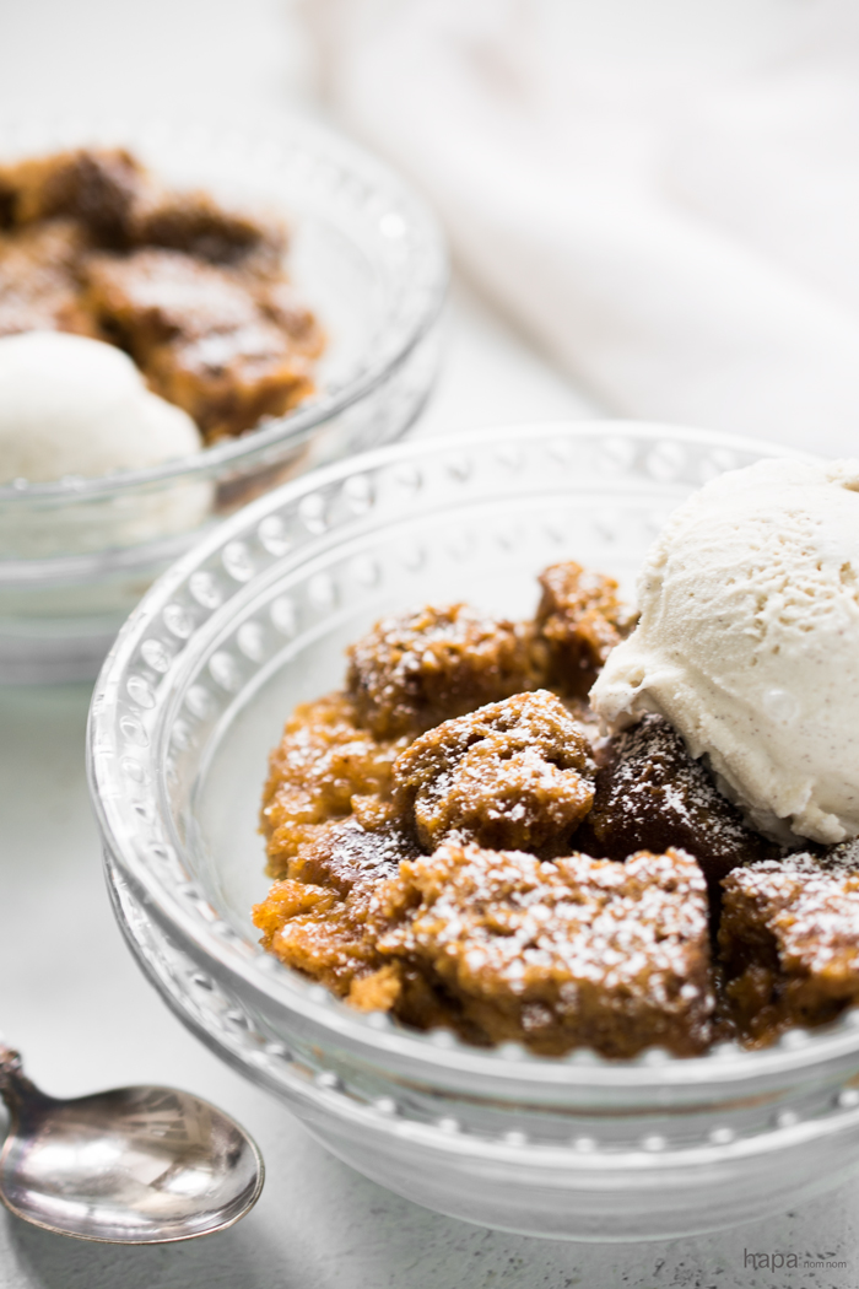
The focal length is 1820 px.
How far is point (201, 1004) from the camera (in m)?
0.26
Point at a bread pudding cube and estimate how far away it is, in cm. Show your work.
Pixel: (562, 947)
Edges: (392, 902), (708, 977)
Size in pixels = sqrt((708 - 392)**2 + (977 - 902)**2) = 325 px
Actual size ~ 4.4 cm
Distance from the camera = focal length * actual size / size in pixels = 1820 * 4.4 / 325 = 24.6 cm
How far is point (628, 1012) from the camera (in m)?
0.24
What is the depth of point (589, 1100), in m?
0.23
